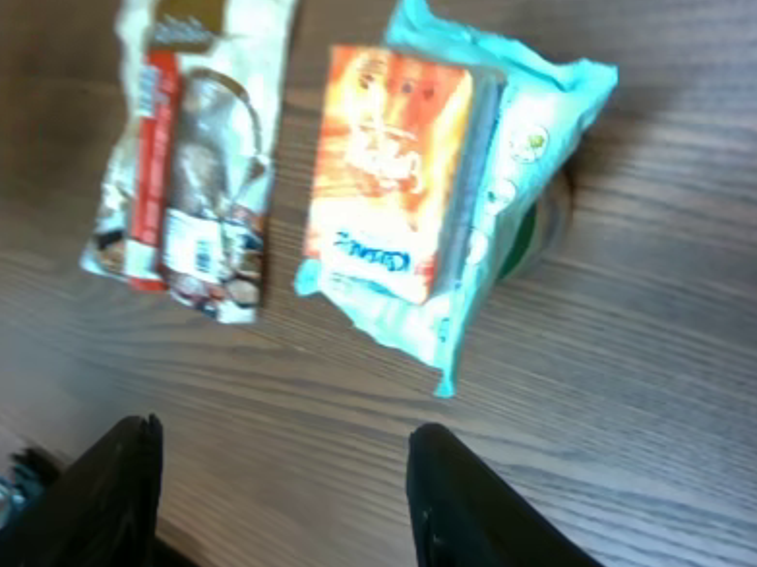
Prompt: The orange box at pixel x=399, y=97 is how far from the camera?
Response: approximately 7.6 inches

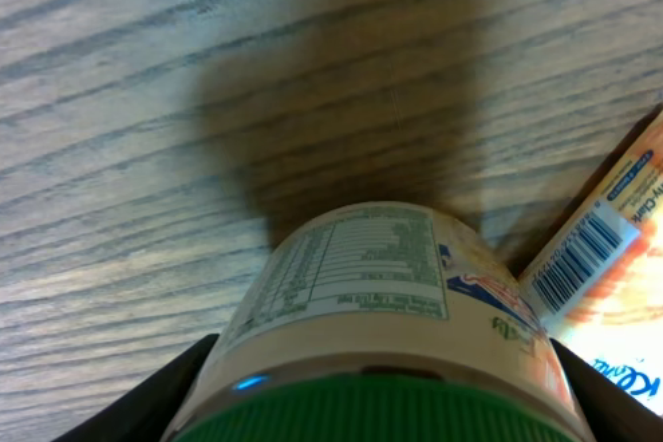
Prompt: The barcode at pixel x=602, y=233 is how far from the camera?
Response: approximately 4.3 inches

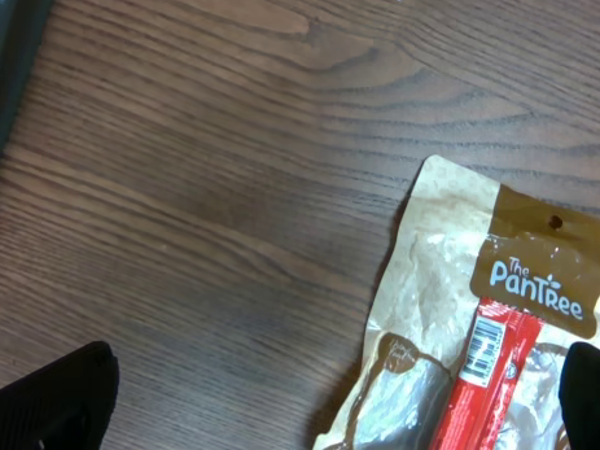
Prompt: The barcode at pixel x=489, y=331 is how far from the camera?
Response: approximately 8.2 inches

